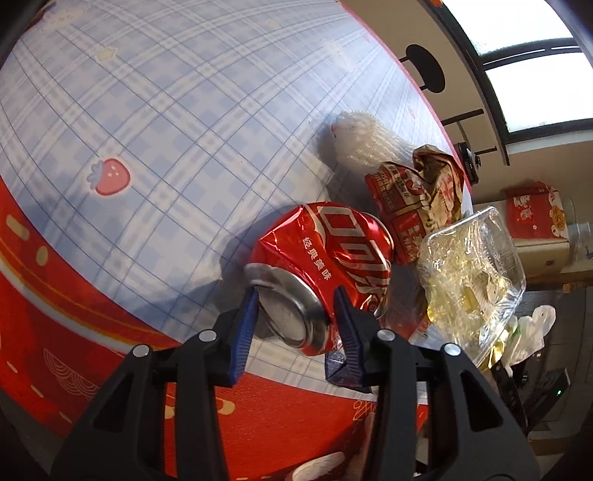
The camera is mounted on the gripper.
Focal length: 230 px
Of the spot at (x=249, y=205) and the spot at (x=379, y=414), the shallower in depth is the spot at (x=379, y=414).
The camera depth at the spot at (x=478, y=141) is 1111 millimetres.
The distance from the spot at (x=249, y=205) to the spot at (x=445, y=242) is 151 millimetres.
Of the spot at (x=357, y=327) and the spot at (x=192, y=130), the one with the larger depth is the spot at (x=192, y=130).
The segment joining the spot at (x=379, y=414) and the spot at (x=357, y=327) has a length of 40 millimetres.
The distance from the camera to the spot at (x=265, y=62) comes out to 169 millimetres.
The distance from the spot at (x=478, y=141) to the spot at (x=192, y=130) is 1763 millimetres.
